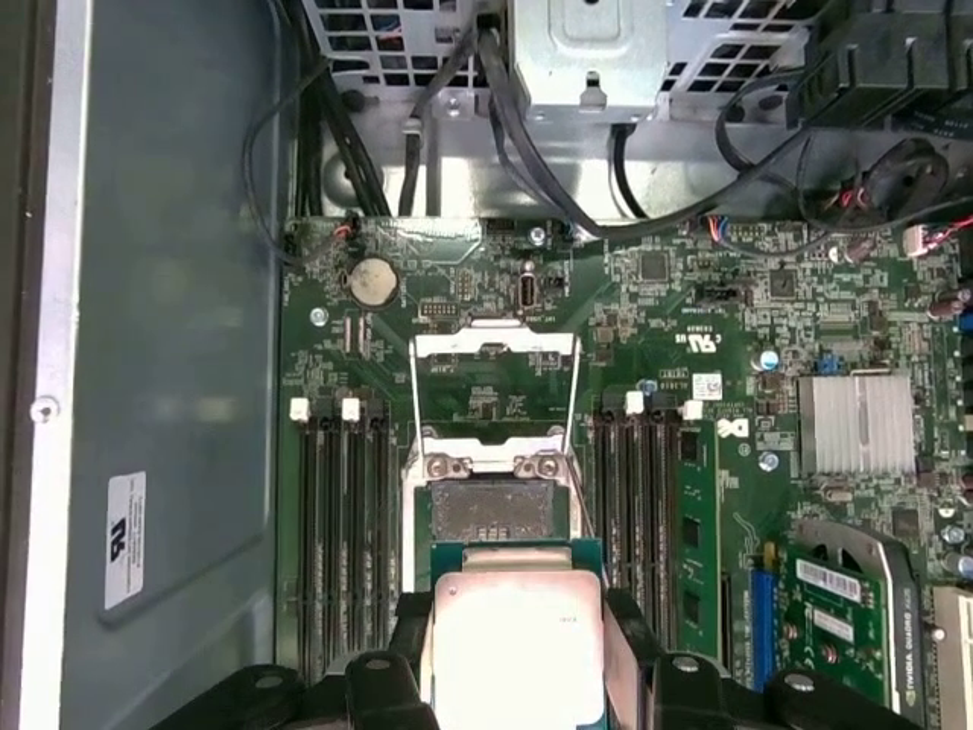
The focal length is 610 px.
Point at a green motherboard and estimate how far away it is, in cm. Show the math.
Location: (674, 396)
Opposite edges: (279, 453), (955, 483)
Size in pixels = √((955 - 279)² + (483 - 453)²) = 677 px
Actual size ≈ 29.5 cm
Distance from the camera = focal length × actual size / size in pixels = 610 × 29.5 / 677 = 26.6 cm
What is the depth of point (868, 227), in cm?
26.4
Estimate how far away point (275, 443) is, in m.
0.254
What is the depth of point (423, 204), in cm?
28.0
